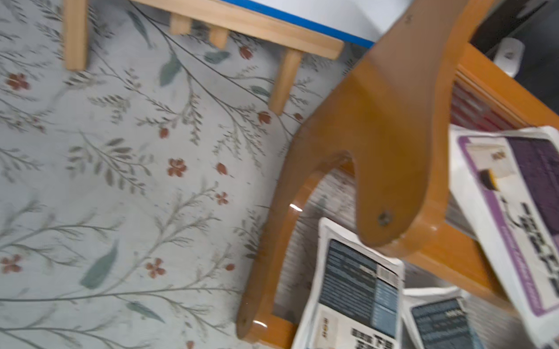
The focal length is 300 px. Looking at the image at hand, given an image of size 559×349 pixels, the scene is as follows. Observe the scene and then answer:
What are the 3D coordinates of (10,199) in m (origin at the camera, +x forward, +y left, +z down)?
(0.194, 0.182, 0.016)

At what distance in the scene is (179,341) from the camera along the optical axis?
20.6cm

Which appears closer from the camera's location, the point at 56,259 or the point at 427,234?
the point at 427,234

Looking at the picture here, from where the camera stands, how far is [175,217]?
0.777 ft

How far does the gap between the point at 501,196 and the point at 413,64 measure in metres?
0.073

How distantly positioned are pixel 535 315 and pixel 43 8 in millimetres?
376

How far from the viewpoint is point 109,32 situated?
0.270m

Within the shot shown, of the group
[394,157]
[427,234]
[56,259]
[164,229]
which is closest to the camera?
[427,234]

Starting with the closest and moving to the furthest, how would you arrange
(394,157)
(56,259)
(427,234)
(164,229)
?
1. (427,234)
2. (394,157)
3. (56,259)
4. (164,229)

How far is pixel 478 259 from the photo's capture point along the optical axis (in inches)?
5.08

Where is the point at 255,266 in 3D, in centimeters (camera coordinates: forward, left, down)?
(23.6, 2.0, 7.0)

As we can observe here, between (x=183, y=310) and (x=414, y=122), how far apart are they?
0.631ft

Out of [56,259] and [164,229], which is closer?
[56,259]

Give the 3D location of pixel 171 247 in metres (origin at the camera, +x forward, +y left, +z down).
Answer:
(0.227, 0.084, 0.054)

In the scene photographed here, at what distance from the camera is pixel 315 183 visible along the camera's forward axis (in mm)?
226

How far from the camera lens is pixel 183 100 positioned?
27.8cm

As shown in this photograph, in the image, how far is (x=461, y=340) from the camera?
0.878 feet

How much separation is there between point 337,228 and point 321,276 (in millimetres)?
48

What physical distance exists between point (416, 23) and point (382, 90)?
39 mm

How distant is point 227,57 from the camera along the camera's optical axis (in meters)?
0.319

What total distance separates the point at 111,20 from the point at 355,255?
0.972 feet

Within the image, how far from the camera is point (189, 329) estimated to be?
0.696 ft
